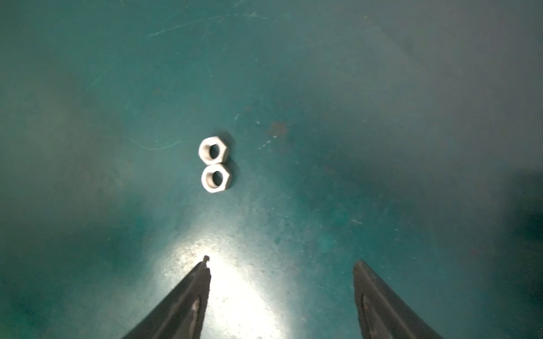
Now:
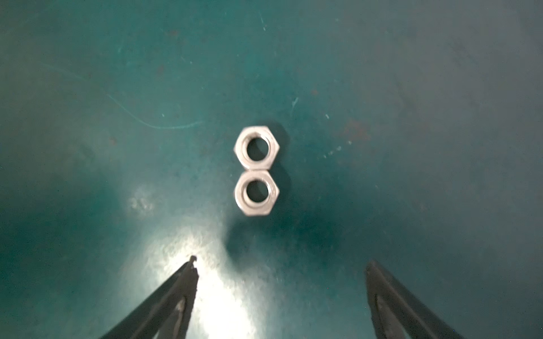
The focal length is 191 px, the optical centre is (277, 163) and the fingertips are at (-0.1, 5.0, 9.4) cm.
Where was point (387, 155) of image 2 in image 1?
[302, 140]
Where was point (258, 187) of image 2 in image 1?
[219, 176]
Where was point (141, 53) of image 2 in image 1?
[140, 106]
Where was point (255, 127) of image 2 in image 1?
[209, 138]
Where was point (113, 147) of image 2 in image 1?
[130, 166]
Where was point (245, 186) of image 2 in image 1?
[209, 176]
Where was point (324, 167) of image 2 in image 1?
[260, 156]
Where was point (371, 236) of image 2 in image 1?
[299, 196]
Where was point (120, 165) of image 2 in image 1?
[135, 177]
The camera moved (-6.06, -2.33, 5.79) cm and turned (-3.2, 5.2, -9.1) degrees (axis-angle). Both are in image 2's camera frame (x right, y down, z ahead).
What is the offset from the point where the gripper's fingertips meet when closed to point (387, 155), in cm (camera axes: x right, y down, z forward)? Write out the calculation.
In image 1: (302, 140)
Lens distortion: small
Without the rotation = (302, 140) rotated by (3.2, -5.2, 9.1) degrees = (289, 132)
Shift in x = 289 - 387 = -98 px
Pixels from centre = 289 - 277 = 12 px
Depth = (focal length · move right - pixels from centre · move ahead) / shift = (191 · (-6.06) - 12 · 5.79) / (-98) = (-1157.46 - 69.48) / (-98) = -1226.94 / (-98) = 12.5 cm
Right of the camera = (x - centre x) · depth / focal length = (387 - 277) · 12.5 / 191 = 7.2 cm
Down from the camera = (y - centre y) · depth / focal length = (155 - 163) · 12.5 / 191 = -0.5 cm
Offset = (right, down, depth) - fingertips = (7.2, -0.5, 12.5) - (-0.1, 5.0, 9.4) = (7.3, -5.5, 3.1) cm
Between the fingers? no
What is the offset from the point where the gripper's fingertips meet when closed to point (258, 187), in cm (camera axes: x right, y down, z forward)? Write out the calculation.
In image 1: (219, 176)
Lens distortion: small
Without the rotation = (219, 176) rotated by (3.2, -5.2, 9.1) degrees = (199, 155)
Shift in x = 199 - 258 = -59 px
Pixels from centre = 199 - 277 = -78 px
Depth = (focal length · move right - pixels from centre · move ahead) / shift = (191 · (-6.06) - (-78) · 5.79) / (-59) = (-1157.46 - (-451.62)) / (-59) = -705.84 / (-59) = 12.0 cm
Right of the camera = (x - centre x) · depth / focal length = (258 - 277) · 12.0 / 191 = -1.2 cm
Down from the camera = (y - centre y) · depth / focal length = (187 - 163) · 12.0 / 191 = 1.5 cm
Offset = (right, down, depth) - fingertips = (-1.2, 1.5, 12.0) - (-0.1, 5.0, 9.4) = (-1.1, -3.5, 2.6) cm
Between the fingers? no
